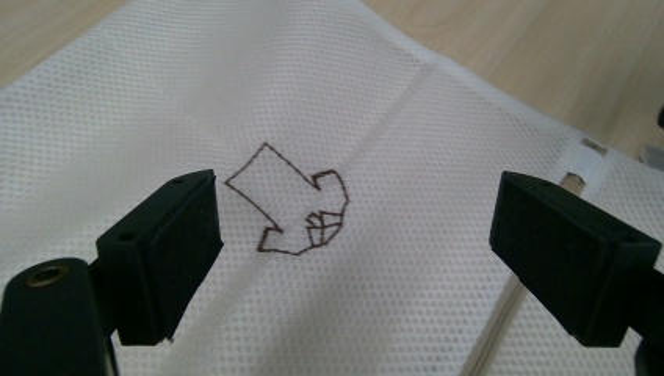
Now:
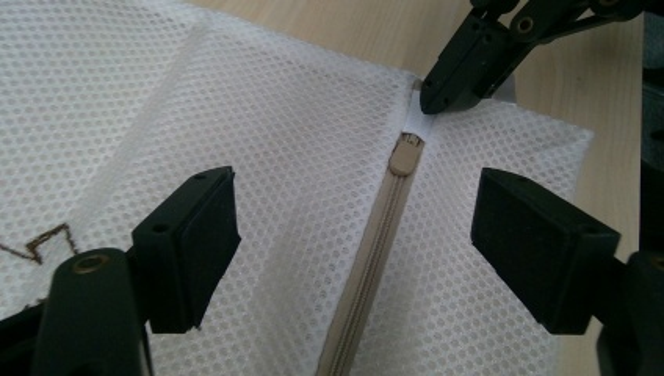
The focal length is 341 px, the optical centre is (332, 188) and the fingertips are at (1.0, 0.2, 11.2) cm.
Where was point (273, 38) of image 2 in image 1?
[479, 83]
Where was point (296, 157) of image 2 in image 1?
[483, 182]
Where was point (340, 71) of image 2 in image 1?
[527, 118]
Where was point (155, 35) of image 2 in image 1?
[397, 64]
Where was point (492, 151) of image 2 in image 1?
[639, 203]
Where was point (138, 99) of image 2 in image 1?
[375, 115]
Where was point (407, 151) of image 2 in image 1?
[571, 185]
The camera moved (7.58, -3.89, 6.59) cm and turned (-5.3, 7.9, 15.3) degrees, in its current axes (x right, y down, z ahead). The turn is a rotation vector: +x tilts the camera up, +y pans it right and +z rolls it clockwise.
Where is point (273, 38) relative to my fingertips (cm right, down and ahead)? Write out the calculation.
Same point in image 1: (479, 83)
Lens distortion: small
Corrected for the turn = (479, 83) rotated by (5.3, -7.9, -15.3) degrees = (395, 24)
Shift in x = 395 - 273 = 122 px
Pixels from centre = 395 - 332 = 63 px
Depth = (focal length * move right - pixels from centre * move ahead) / shift = (341 * 7.58 - 63 * 6.59) / 122 = (2584.78 - 415.17) / 122 = 2169.61 / 122 = 17.8 cm
Right of the camera = (x - centre x) * depth / focal length = (273 - 332) * 17.8 / 341 = -3.1 cm
Down from the camera = (y - centre y) * depth / focal length = (38 - 188) * 17.8 / 341 = -7.8 cm
Offset = (right, down, depth) - fingertips = (-3.1, -7.8, 17.8) - (1.0, 0.2, 11.2) = (-4.1, -8.0, 6.6) cm
Is that point where the fingertips would close? no
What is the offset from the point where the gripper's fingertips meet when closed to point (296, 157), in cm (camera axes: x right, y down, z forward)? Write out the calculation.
Same point in image 1: (483, 182)
Lens distortion: small
Corrected for the turn = (483, 182) rotated by (5.3, -7.9, -15.3) degrees = (421, 119)
Shift in x = 421 - 296 = 125 px
Pixels from centre = 421 - 332 = 89 px
Depth = (focal length * move right - pixels from centre * move ahead) / shift = (341 * 7.58 - 89 * 6.59) / 125 = (2584.78 - 586.51) / 125 = 1998.27 / 125 = 16.0 cm
Right of the camera = (x - centre x) * depth / focal length = (296 - 332) * 16.0 / 341 = -1.7 cm
Down from the camera = (y - centre y) * depth / focal length = (157 - 188) * 16.0 / 341 = -1.5 cm
Offset = (right, down, depth) - fingertips = (-1.7, -1.5, 16.0) - (1.0, 0.2, 11.2) = (-2.7, -1.7, 4.8) cm
Is that point where the fingertips would close? no
